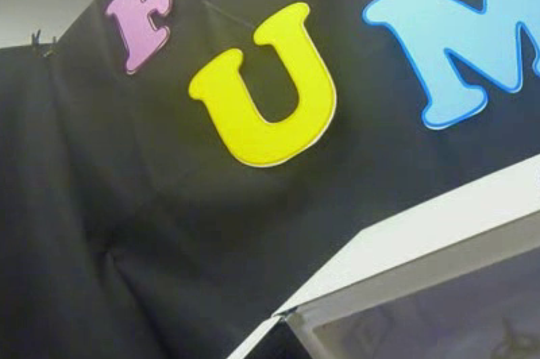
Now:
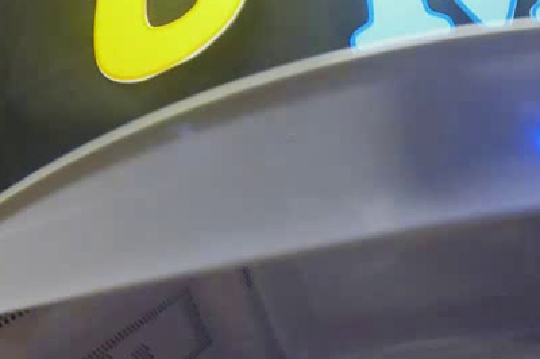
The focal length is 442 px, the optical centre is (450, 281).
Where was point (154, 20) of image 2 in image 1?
[269, 118]
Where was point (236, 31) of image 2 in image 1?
[338, 120]
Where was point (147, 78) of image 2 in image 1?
[282, 162]
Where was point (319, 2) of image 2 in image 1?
[388, 90]
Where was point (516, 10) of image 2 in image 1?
[524, 69]
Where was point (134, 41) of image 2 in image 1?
[259, 135]
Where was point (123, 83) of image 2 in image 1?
[263, 167]
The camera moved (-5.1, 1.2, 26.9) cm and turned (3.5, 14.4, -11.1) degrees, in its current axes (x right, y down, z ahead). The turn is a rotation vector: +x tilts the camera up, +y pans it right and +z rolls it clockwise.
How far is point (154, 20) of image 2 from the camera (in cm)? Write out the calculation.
Match in image 1: (269, 118)
Lens distortion: too large to triangulate
Depth: about 38.4 cm
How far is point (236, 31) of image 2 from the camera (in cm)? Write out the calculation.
Match in image 1: (338, 120)
Lens distortion: too large to triangulate
Depth: about 40.4 cm
